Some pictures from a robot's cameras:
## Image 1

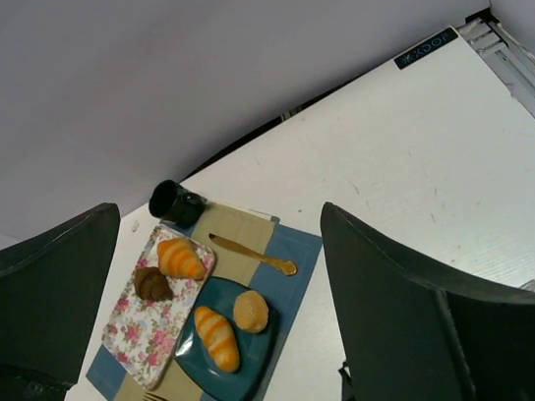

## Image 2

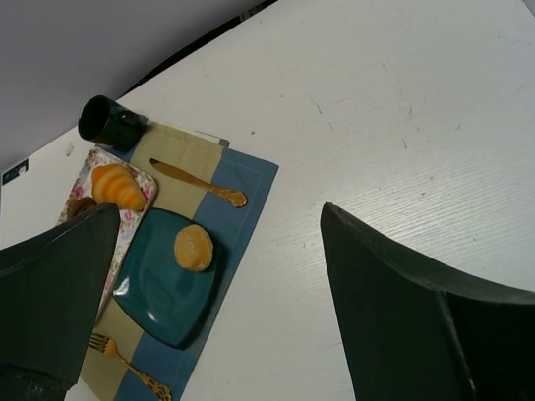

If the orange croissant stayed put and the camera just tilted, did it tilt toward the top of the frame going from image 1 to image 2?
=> no
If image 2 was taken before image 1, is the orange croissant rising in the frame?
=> no
